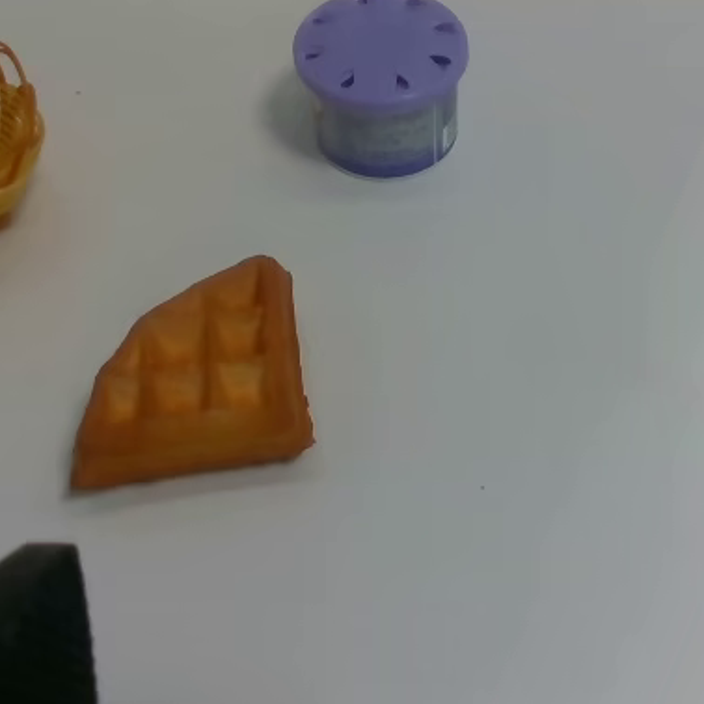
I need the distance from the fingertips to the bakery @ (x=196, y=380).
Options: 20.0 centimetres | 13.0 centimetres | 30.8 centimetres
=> 30.8 centimetres
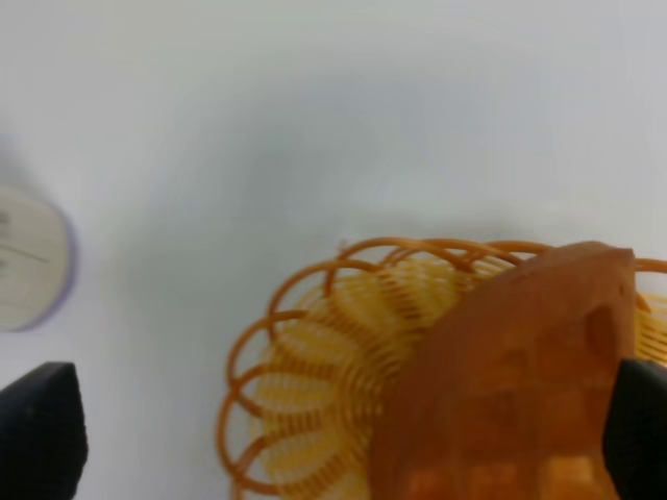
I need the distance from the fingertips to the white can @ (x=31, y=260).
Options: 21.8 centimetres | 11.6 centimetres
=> 21.8 centimetres
